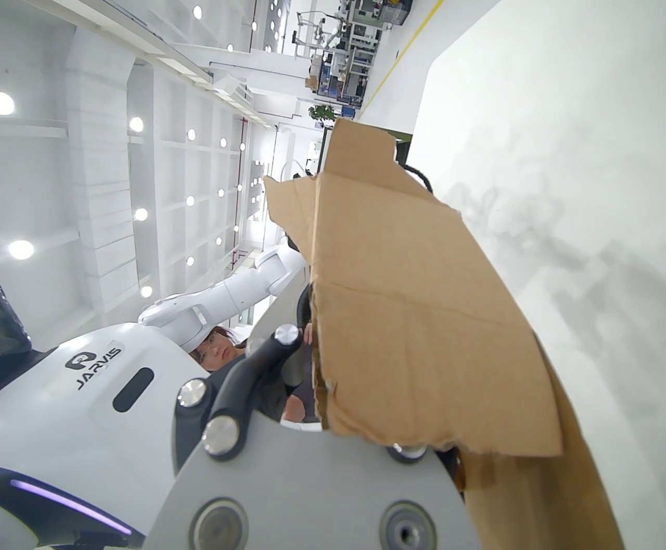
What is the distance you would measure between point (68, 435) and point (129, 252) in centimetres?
521.1

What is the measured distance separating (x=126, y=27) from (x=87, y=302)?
4.219 metres

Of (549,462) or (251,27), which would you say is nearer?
(549,462)

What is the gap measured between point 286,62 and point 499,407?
6.821 m

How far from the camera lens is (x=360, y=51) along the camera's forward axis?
13.869 ft

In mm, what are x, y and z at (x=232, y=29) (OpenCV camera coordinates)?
(-2241, -5591, 5490)

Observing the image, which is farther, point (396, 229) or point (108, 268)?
point (108, 268)

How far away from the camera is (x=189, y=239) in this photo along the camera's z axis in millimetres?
5781

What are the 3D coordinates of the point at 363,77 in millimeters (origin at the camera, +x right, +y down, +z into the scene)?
(733, -3771, 4814)

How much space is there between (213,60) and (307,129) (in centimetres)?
246.6

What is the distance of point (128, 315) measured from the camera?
4410mm

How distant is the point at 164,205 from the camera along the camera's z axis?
194.65 inches

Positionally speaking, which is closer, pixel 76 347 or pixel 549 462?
pixel 549 462

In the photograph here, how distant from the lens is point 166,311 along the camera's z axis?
1.717 ft

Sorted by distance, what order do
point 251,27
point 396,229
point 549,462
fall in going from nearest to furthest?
point 549,462 → point 396,229 → point 251,27

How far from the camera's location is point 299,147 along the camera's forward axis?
20.814 ft

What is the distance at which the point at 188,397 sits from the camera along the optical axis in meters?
0.071

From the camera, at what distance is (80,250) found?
368.8 cm

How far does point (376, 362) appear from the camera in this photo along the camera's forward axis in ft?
0.222

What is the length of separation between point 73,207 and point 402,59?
5.031 metres

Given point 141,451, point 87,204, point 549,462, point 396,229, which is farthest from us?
point 87,204

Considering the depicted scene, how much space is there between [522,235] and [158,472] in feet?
1.685

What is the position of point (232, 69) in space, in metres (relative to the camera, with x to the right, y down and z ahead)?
(-2.098, -4.348, 5.261)
